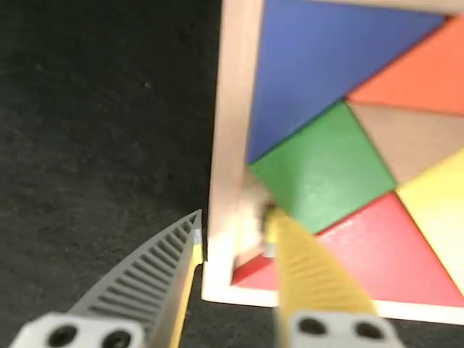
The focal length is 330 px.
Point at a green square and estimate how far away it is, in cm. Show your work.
Position in the image: (326, 172)
Edges: (280, 206), (370, 143)
Span in pixels = sqrt((370 - 280)**2 + (206 - 143)**2) = 110 px
Physical span ~ 3.5 cm
Depth = focal length * physical span / span in pixels = 330 * 3.5 / 110 = 10.5 cm
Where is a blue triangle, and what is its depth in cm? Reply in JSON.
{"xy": [321, 48], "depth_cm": 9.2}
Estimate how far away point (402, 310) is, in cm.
13.0
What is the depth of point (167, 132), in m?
0.105
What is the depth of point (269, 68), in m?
0.094
